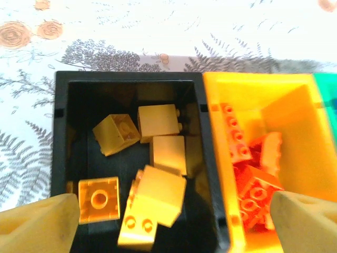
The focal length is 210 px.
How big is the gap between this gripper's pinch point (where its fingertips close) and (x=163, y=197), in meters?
0.078

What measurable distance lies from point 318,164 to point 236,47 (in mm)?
190

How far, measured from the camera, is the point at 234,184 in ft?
0.517

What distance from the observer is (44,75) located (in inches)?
9.14

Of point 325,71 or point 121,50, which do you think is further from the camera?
point 325,71

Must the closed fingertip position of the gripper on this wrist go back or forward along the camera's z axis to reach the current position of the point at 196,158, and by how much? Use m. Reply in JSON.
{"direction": "forward", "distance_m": 0.086}

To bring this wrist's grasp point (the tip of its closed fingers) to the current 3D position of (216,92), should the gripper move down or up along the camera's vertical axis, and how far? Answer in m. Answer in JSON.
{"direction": "up", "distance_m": 0.064}

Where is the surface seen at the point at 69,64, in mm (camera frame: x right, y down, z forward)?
(-120, -73, 242)

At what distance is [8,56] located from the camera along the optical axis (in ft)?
0.755

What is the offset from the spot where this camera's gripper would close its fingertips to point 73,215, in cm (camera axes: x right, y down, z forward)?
(-4.5, 0.5, -0.4)

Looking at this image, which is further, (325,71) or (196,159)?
(325,71)

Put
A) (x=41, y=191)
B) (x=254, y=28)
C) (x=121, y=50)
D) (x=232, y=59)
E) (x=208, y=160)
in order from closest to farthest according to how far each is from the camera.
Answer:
(x=208, y=160) → (x=41, y=191) → (x=121, y=50) → (x=232, y=59) → (x=254, y=28)

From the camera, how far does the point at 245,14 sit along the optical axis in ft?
1.062

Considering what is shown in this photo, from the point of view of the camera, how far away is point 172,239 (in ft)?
0.682

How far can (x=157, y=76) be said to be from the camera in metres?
0.173

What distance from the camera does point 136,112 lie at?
22.8 cm

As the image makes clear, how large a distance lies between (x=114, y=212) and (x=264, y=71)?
0.895 ft

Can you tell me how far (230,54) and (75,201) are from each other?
277mm

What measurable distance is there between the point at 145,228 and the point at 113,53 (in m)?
0.204

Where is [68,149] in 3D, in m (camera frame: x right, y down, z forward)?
(-0.073, 0.016, 0.147)

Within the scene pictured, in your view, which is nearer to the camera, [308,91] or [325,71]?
[308,91]

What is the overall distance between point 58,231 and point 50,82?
0.658 feet

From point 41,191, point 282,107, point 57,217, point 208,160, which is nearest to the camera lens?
point 57,217

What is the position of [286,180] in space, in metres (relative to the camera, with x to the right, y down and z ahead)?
(0.137, 0.063, 0.240)

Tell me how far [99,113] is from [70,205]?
0.481 ft

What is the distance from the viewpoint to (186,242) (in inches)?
8.26

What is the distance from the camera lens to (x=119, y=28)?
0.270m
